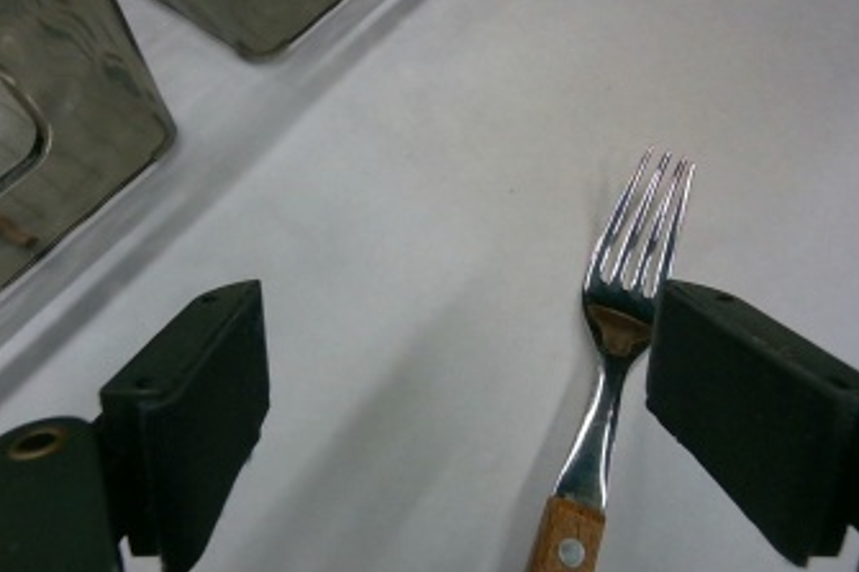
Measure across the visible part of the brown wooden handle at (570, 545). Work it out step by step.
Physical size: about 1.3 cm
Opposite edges: (538, 538), (595, 552)
Size in pixels = sqrt((595 - 538)^2 + (552 - 538)^2) = 59 px
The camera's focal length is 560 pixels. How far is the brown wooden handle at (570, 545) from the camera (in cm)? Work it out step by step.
Distance = focal length * physical size / size in pixels = 560 * 1.3 / 59 = 12.3 cm
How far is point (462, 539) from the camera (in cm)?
13.6
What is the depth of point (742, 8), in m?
0.22
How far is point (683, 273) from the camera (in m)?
0.17
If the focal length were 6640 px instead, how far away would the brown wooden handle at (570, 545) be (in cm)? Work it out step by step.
Distance = focal length * physical size / size in pixels = 6640 * 1.3 / 59 = 146.3 cm
